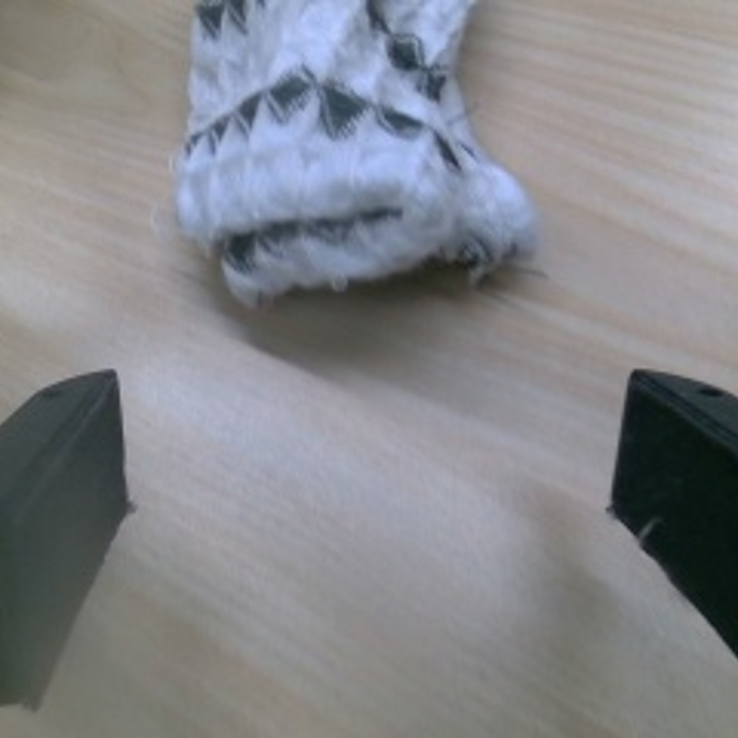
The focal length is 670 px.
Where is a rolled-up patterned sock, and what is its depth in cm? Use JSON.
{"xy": [345, 139], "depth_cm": 12.4}
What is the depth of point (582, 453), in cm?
12.7
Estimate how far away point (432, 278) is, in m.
0.15
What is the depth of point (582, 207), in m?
0.15
